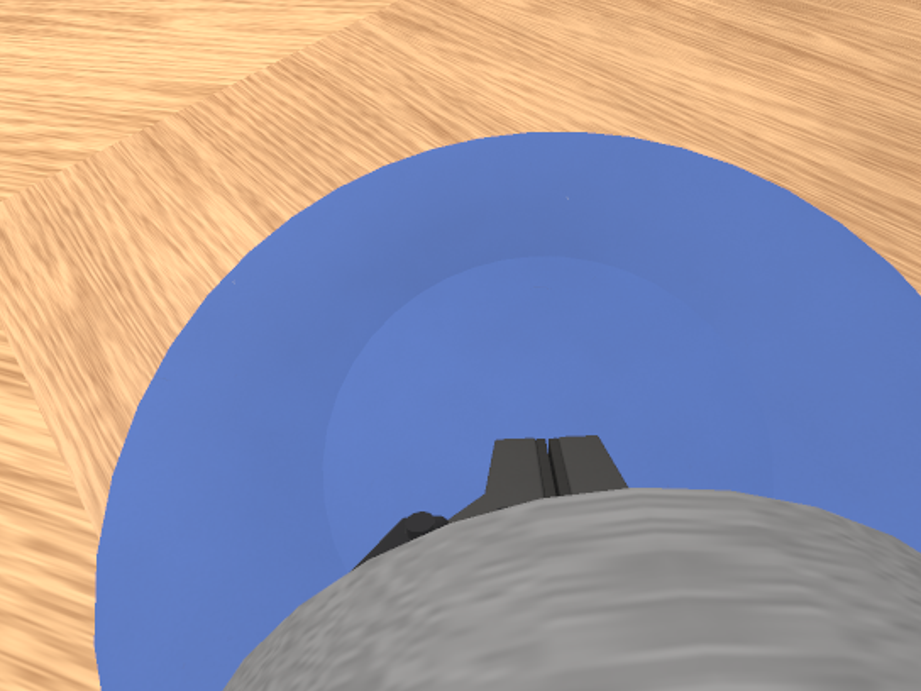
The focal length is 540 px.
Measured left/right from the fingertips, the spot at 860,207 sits 4.3 in to the right.
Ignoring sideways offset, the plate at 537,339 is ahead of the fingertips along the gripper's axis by 1.7 in.
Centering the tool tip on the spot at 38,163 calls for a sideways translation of 8.1 in to the left.
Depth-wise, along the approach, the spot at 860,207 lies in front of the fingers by 3.0 in.
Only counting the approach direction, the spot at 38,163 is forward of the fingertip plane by 5.8 in.
